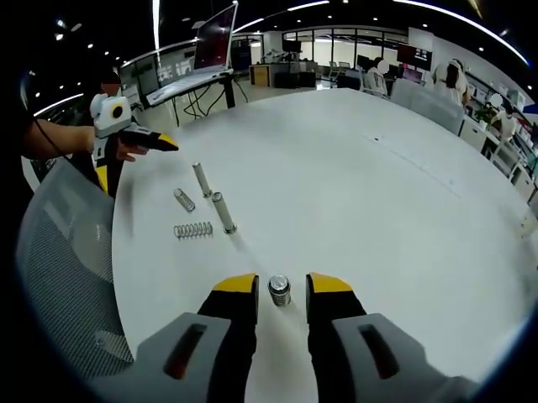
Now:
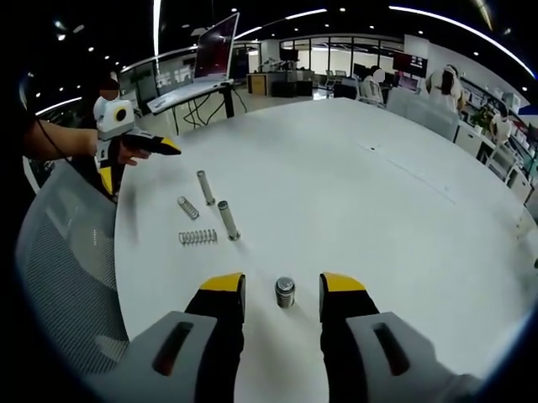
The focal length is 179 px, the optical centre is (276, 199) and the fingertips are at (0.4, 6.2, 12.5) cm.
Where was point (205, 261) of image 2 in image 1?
[201, 255]
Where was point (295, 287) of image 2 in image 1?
[290, 286]
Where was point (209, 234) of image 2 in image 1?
[205, 227]
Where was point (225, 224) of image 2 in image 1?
[220, 217]
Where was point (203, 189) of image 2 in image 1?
[200, 181]
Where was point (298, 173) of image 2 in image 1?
[298, 164]
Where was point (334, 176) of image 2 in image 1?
[337, 167]
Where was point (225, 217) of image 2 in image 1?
[220, 210]
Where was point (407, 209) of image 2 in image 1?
[411, 203]
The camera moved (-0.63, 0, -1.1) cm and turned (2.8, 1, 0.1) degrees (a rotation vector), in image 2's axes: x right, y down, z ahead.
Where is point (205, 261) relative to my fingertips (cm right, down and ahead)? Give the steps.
Match in image 1: (201, 255)
Lens distortion: small
With the camera's turn undone = (201, 255) rotated by (-2.8, -1, -0.1) degrees = (196, 265)
Disparity in x = 196 - 205 = -9 px, too small to triangulate
Depth by eye ≈ 19.4 cm
Right of the camera ≈ -8.4 cm
Down from the camera ≈ 7.4 cm
Offset = (right, down, depth) - fingertips = (-8.4, 7.4, 19.4) - (0.4, 6.2, 12.5) = (-8.8, 1.2, 6.9) cm
If I closed now, would that point be between the fingertips? no
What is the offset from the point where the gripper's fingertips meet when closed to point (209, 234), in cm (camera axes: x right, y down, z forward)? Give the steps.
Match in image 1: (205, 227)
Lens distortion: small
With the camera's turn undone = (205, 227) rotated by (-2.8, -1, -0.1) degrees = (201, 236)
Disparity in x = 201 - 209 = -8 px, too small to triangulate
Depth by eye ≈ 22.0 cm
Right of the camera ≈ -8.7 cm
Down from the camera ≈ 4.6 cm
Offset = (right, down, depth) - fingertips = (-8.7, 4.6, 22.0) - (0.4, 6.2, 12.5) = (-9.1, -1.6, 9.5) cm
If I closed now, would that point be between the fingertips? no
